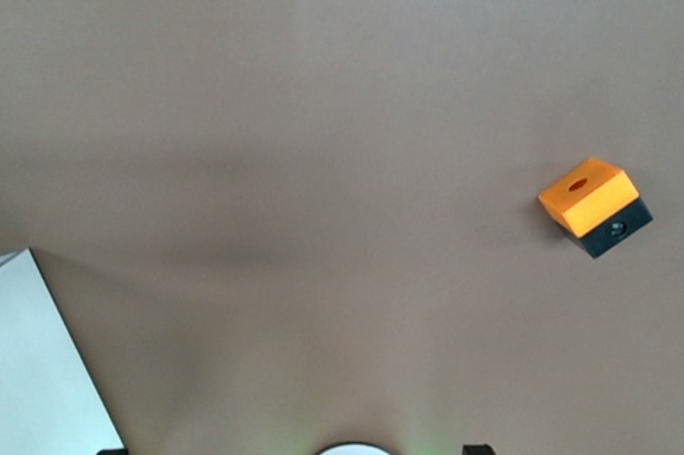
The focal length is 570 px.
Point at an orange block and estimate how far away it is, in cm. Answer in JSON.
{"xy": [597, 188], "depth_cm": 56.2}
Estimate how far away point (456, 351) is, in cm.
70.2
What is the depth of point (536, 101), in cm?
60.1
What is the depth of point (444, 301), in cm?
67.9
